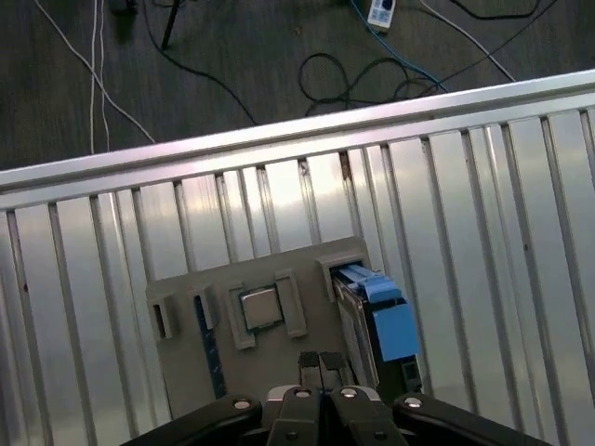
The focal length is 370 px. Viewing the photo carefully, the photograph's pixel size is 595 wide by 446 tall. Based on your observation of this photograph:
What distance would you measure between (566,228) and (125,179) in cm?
42.7

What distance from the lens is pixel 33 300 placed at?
343 millimetres

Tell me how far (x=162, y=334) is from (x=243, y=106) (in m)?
1.00

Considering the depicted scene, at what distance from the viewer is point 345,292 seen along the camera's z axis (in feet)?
0.80

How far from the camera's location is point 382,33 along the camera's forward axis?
3.954 feet

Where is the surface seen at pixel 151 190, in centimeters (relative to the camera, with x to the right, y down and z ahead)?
(-13.6, -3.4, 34.8)

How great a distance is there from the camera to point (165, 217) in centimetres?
34.7

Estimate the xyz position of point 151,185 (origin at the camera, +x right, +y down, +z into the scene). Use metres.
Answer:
(-0.136, -0.040, 0.348)

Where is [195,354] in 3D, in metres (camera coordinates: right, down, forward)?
(-0.091, 0.116, 0.335)

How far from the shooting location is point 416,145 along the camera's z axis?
35.3cm

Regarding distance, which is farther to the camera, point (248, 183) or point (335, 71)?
point (335, 71)

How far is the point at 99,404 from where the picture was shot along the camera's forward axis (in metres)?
0.34

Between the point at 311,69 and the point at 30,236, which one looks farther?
the point at 311,69

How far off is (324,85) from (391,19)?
315mm

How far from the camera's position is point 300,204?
0.35 metres

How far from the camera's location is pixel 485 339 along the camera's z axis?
13.74 inches

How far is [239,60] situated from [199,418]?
4.110 ft

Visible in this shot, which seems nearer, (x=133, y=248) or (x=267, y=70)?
(x=133, y=248)

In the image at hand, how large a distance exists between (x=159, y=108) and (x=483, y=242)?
1.11 metres

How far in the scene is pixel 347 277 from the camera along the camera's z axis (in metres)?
0.27

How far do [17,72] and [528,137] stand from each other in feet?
4.80
